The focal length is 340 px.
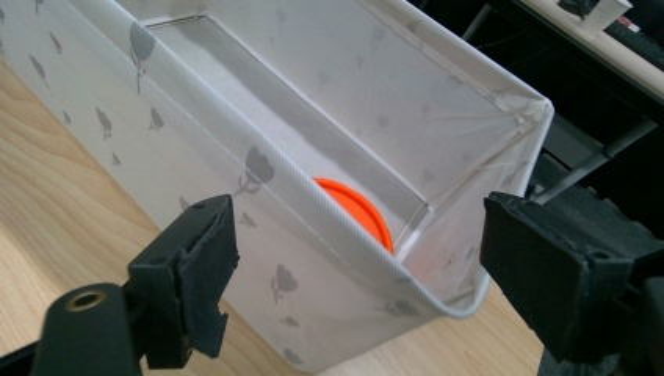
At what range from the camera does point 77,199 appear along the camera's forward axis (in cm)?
30.5

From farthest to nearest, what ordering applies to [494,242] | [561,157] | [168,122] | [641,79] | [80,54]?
[561,157] → [641,79] → [80,54] → [168,122] → [494,242]

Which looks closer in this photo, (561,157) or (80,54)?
(80,54)

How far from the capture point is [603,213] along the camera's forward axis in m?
1.875

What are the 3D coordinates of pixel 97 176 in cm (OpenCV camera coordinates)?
(-22.3, -1.2, 32.4)

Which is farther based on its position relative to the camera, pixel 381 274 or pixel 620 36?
pixel 620 36

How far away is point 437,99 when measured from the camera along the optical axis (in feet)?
1.268

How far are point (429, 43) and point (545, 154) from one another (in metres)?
1.901

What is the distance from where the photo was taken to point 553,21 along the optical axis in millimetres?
936

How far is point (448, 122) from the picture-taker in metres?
0.392

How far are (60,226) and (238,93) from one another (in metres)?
0.253

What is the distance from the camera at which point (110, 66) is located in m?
0.204

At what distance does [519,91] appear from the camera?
33.1cm

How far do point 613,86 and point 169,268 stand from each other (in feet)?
3.650

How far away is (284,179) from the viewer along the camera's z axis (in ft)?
0.531

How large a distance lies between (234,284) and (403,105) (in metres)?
0.285

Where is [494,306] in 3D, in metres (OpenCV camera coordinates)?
(0.194, 0.139, 0.402)

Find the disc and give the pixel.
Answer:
(356, 207)
